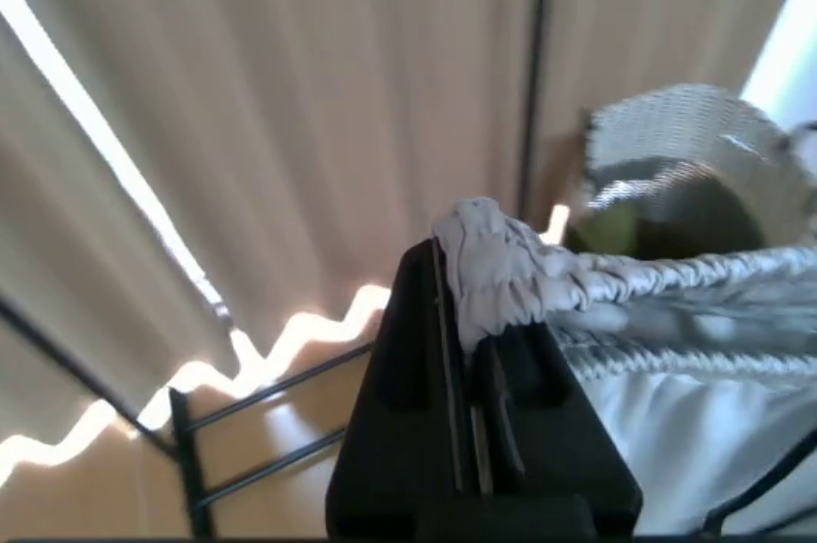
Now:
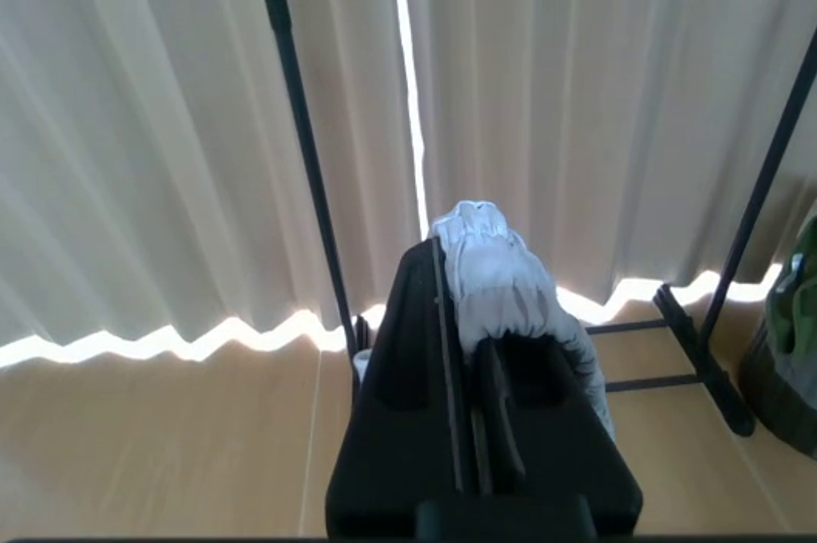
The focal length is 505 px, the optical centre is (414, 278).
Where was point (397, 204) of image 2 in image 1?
[157, 275]
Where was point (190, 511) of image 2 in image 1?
out of view
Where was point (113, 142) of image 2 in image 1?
out of view
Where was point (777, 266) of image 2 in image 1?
[561, 214]
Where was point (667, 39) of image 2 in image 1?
[396, 39]
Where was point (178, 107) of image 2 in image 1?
out of view
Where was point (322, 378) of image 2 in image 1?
[142, 475]
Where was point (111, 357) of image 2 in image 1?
out of view
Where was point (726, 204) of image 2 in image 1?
[503, 175]
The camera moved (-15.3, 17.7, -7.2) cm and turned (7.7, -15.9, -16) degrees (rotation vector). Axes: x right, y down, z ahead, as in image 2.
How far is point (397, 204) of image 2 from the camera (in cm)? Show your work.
Same point in image 1: (157, 275)
Lens distortion: small
Without the rotation = (157, 275) rotated by (-7.7, 15.9, 16) degrees = (314, 294)
Parallax in y = 294 - 204 = 90 px
Pixels from centre = 294 - 278 = 16 px
Depth = (focal length · move down - pixels from centre · move ahead) / parallax = (505 · 17.7 - 16 · (-7.2)) / 90 = (8938.5 - (-115.2)) / 90 = 9053.7 / 90 = 100.6 cm
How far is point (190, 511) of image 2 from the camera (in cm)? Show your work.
Same point in image 1: out of view, so can't triangulate
Depth by eye ≈ 93.8 cm
